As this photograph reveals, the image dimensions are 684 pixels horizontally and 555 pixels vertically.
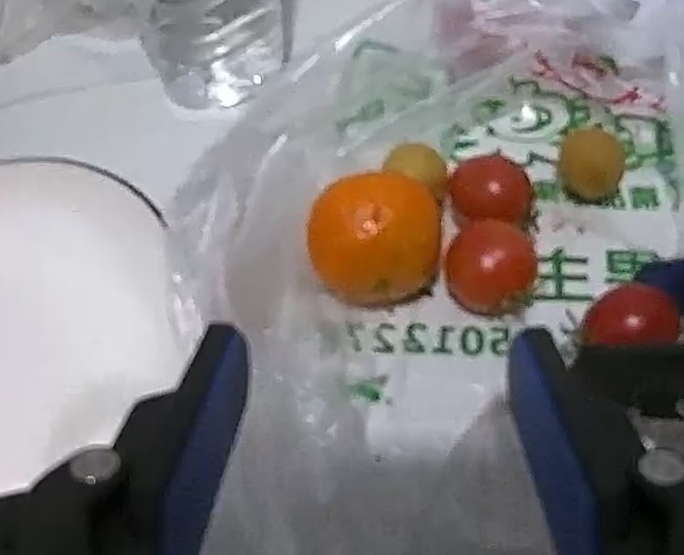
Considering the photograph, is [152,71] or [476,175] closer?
[476,175]

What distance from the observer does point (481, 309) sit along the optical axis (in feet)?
0.63

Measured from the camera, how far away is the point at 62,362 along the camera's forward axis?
197 millimetres

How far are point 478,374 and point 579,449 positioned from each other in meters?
0.10

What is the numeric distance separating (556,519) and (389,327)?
0.382ft

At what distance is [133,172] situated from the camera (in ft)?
0.86

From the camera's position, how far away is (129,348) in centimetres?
19.6

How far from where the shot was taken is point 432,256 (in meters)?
0.19

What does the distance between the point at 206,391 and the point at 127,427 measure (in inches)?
0.57

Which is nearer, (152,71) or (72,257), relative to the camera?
(72,257)

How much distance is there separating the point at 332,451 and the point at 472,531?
4.4 cm

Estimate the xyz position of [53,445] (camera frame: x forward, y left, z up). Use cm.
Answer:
(17.9, 8.7, -5.3)

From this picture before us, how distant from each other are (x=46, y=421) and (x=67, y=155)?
0.455 ft

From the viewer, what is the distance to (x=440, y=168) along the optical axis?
21.0 centimetres

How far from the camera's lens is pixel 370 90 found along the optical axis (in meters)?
0.23

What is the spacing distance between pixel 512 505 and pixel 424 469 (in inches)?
1.01

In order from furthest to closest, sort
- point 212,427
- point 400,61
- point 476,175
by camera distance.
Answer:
point 400,61, point 476,175, point 212,427

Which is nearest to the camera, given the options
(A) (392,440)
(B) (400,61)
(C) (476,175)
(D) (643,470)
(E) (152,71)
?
(D) (643,470)

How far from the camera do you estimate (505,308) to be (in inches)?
7.51

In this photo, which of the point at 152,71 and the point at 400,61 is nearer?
the point at 400,61

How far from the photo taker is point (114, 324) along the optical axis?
0.666 feet

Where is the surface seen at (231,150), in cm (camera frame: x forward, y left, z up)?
(17.8, 3.1, 3.5)

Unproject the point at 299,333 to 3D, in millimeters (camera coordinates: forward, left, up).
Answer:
(193, 13, -17)
